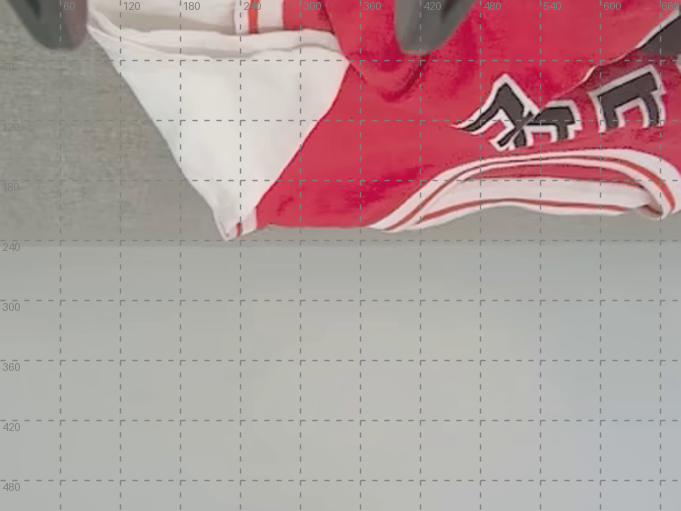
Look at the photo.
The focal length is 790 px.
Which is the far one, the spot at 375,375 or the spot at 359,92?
Ranking the spot at 375,375 and the spot at 359,92 by depth, the farther comes out as the spot at 375,375.
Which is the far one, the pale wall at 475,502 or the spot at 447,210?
Between the pale wall at 475,502 and the spot at 447,210, the greater distance from the camera belongs to the pale wall at 475,502.
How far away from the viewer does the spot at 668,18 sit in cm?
The z-distance from the camera to the spot at 668,18 is 24.1 cm.
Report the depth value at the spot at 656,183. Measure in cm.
The depth of the spot at 656,183 is 39.8 cm.
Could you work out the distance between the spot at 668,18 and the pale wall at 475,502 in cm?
distance from the spot at 668,18 to the pale wall at 475,502 is roughly 40.9 cm
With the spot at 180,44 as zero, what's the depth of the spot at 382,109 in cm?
The depth of the spot at 382,109 exceeds that of the spot at 180,44 by 6.4 cm.
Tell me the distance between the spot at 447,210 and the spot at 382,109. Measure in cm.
The spot at 382,109 lies at a distance from the spot at 447,210 of about 11.1 cm.
